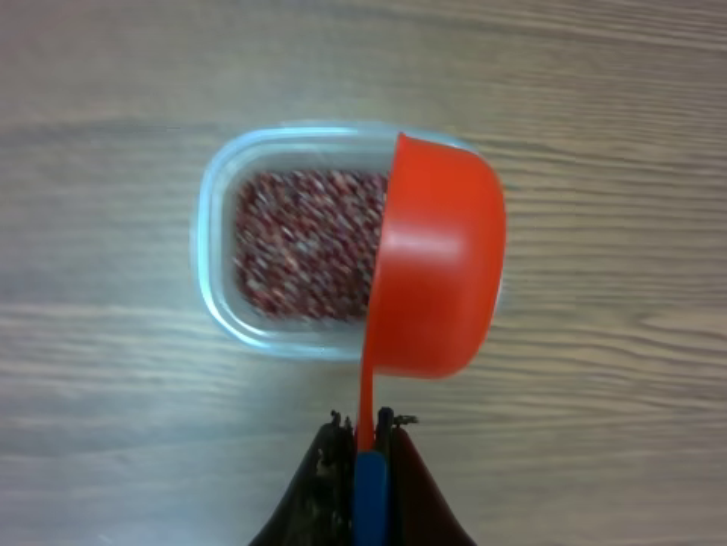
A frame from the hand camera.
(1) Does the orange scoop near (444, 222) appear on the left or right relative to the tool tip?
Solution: Right.
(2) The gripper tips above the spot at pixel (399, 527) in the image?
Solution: Yes.
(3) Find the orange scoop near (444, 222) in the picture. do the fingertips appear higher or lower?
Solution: Lower.
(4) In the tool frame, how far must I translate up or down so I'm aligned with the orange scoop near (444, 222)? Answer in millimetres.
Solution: Up: 37 millimetres.
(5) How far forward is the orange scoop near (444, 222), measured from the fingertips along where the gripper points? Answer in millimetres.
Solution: 28 millimetres.
